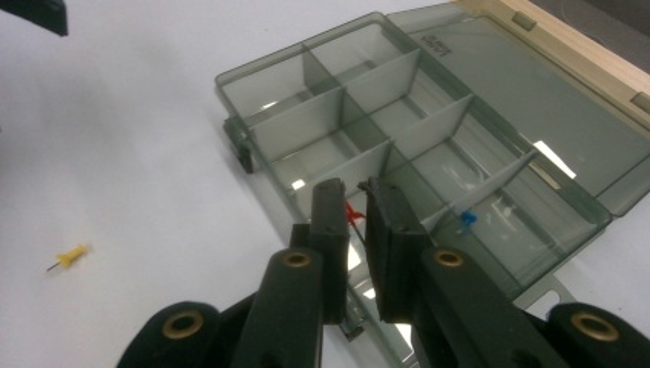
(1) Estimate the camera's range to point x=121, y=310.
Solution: 7.2 in
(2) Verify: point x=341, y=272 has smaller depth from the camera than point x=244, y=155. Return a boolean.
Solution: true
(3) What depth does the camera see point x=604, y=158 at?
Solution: 8.9 in
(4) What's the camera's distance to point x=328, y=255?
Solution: 2.9 in
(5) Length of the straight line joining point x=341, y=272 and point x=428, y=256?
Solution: 0.8 in
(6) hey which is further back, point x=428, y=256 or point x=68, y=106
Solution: point x=68, y=106
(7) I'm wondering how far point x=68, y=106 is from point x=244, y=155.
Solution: 6.4 in
